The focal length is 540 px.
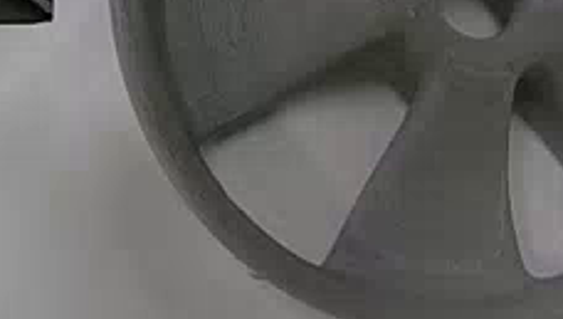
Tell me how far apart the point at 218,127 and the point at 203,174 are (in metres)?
0.030

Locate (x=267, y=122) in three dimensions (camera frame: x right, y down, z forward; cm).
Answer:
(-0.6, -1.7, 25.6)

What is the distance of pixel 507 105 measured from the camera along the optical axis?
0.227 meters

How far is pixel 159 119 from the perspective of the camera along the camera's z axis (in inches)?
8.44

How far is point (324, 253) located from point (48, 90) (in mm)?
150

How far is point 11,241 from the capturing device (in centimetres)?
25.0

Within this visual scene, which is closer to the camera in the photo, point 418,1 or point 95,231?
point 418,1

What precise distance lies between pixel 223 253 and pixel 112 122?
81 mm

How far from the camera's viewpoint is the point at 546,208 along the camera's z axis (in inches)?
10.48

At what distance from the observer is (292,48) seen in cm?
23.1

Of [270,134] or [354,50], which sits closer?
[354,50]

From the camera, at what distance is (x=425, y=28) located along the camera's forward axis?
218 millimetres

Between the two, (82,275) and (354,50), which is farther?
(82,275)

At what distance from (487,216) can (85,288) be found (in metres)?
0.191

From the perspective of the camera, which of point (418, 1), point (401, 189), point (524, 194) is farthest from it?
point (524, 194)

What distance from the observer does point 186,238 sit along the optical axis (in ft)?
0.835

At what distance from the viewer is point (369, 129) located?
0.258m

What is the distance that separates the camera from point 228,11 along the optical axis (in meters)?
0.231

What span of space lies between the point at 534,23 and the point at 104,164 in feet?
0.658

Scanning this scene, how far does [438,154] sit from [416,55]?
4.4cm

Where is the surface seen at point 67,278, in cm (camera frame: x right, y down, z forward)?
(-10.1, 5.6, 25.1)

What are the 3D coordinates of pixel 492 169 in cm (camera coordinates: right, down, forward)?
(9.5, 0.5, 23.6)

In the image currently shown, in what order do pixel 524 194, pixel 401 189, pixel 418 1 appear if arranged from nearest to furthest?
pixel 418 1, pixel 401 189, pixel 524 194
